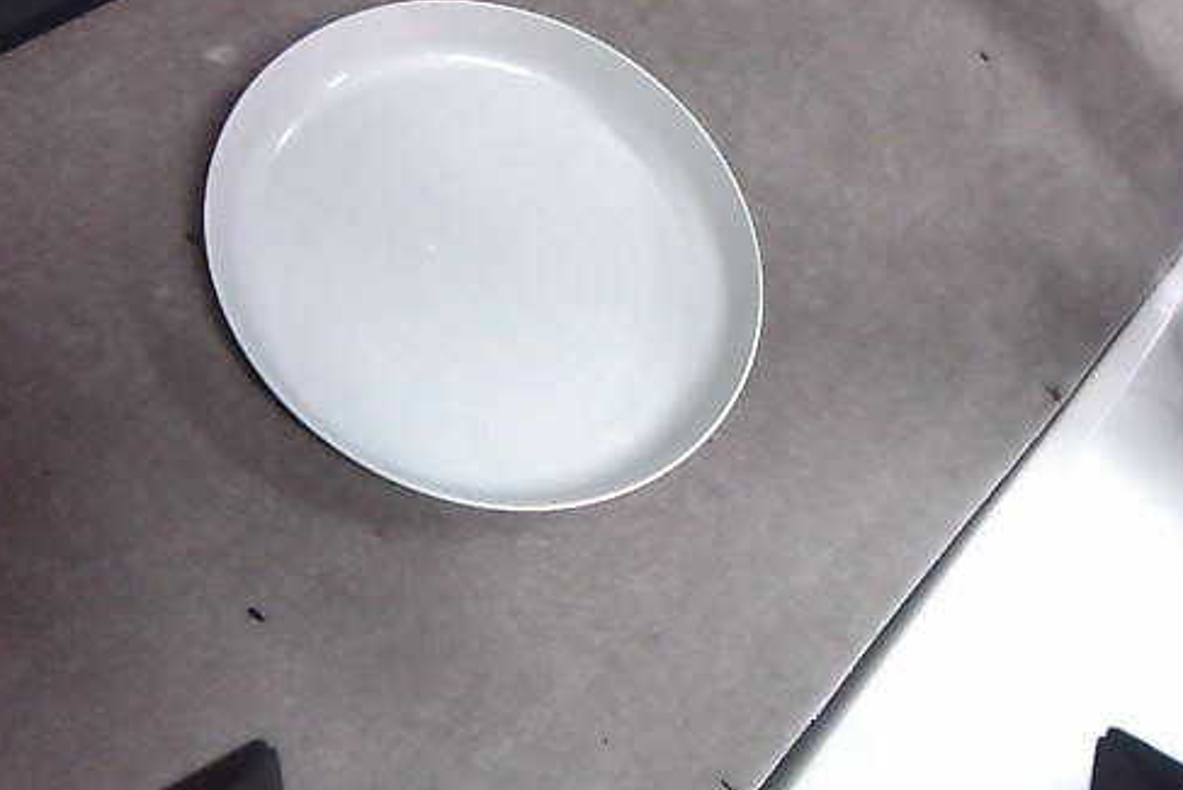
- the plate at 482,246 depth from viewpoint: 0.38 meters.
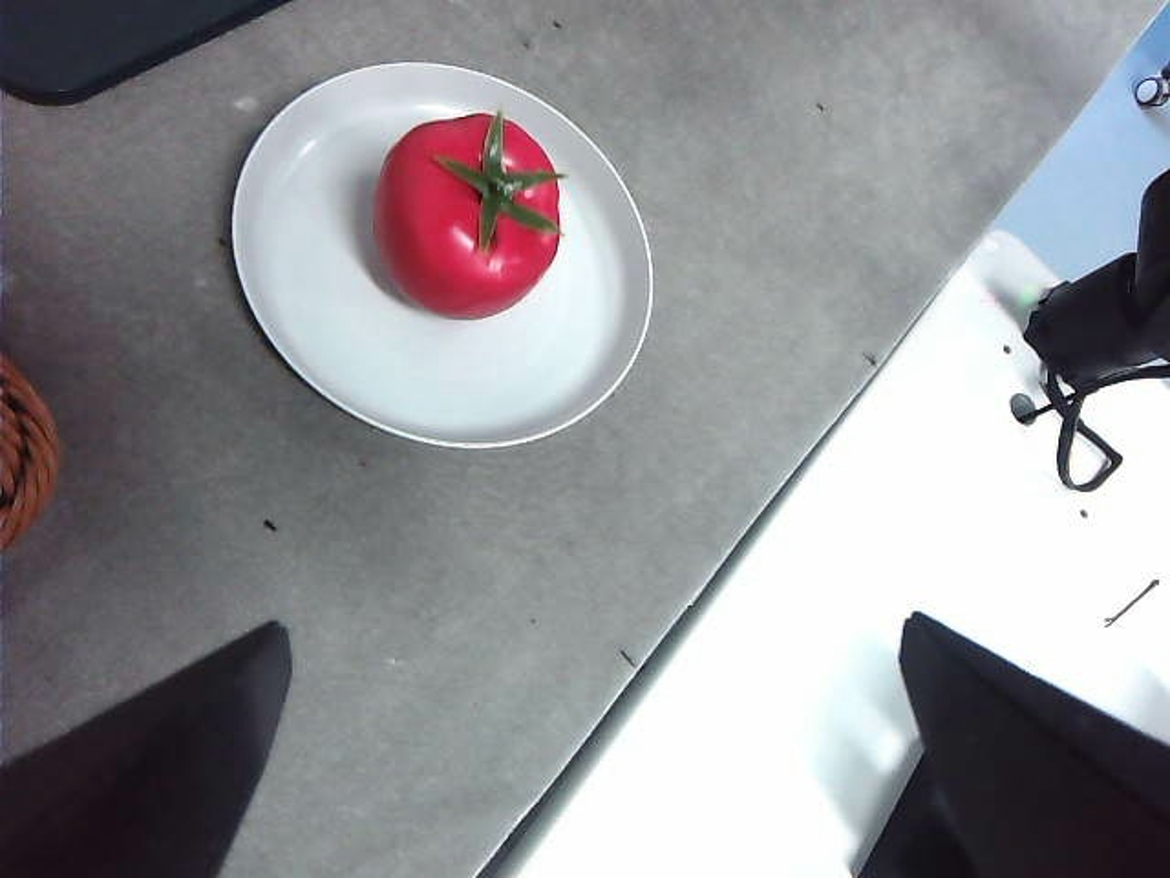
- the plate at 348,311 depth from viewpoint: 0.36 meters.
